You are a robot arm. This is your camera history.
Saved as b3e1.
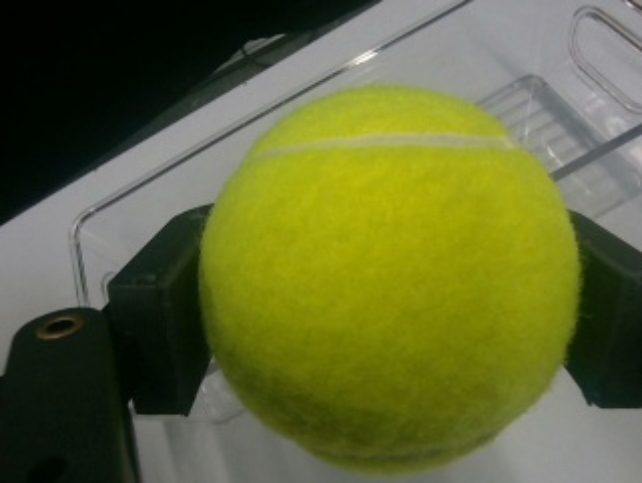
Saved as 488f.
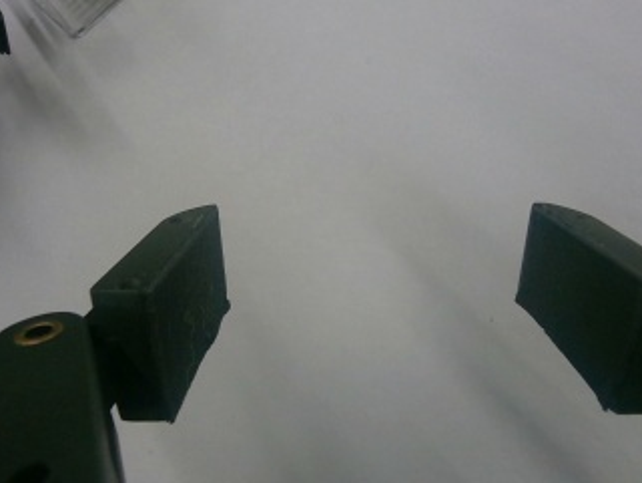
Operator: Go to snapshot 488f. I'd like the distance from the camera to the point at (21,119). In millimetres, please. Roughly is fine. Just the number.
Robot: 295
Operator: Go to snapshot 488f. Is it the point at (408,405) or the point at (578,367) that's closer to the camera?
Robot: point at (578,367)
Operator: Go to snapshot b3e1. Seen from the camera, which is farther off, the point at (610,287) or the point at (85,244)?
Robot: point at (85,244)
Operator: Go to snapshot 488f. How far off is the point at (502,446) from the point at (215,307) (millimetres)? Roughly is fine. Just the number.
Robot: 101
